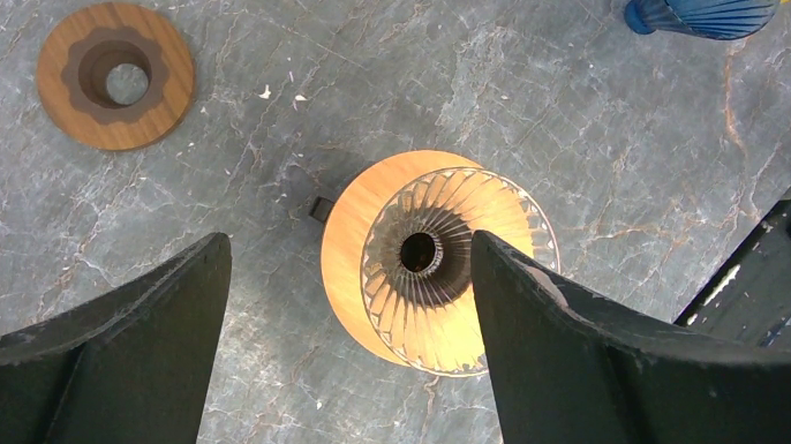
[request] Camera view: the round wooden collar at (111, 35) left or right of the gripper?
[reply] left
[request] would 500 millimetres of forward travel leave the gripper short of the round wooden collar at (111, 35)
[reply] no
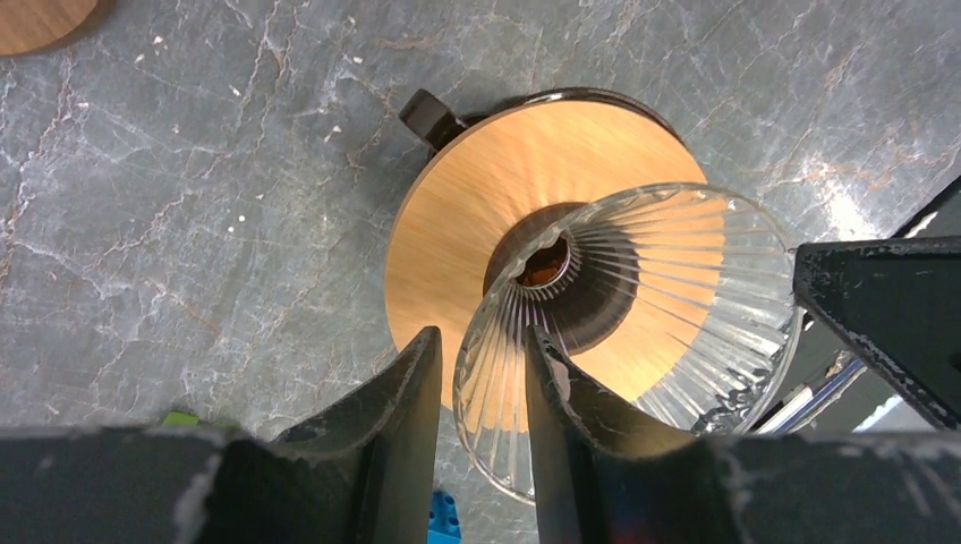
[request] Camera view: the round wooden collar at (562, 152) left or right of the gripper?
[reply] right
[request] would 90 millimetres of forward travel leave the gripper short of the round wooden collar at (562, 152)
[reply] no
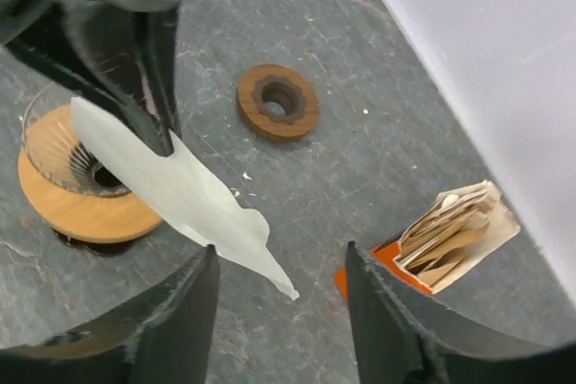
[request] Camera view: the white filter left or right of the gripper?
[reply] left
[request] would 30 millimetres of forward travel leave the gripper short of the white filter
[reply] yes
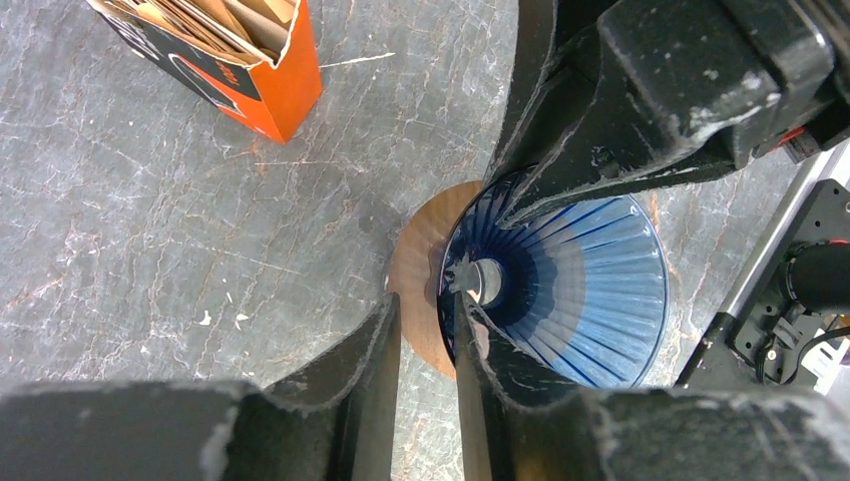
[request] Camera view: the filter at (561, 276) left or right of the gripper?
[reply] right
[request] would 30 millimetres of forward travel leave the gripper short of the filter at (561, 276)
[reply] yes
